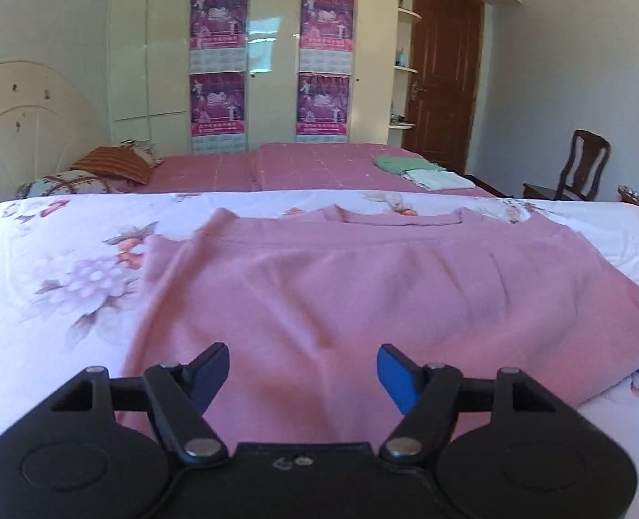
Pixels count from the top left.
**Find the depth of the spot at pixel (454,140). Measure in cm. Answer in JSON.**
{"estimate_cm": 308.7}

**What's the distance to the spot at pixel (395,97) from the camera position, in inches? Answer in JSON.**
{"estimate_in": 107.5}

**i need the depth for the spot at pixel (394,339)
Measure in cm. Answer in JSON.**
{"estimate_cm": 20.9}

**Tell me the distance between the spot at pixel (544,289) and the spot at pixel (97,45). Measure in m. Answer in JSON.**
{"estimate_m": 2.399}

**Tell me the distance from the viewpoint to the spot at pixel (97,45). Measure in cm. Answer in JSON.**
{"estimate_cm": 146.6}

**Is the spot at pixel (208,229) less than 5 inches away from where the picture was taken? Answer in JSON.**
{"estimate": false}

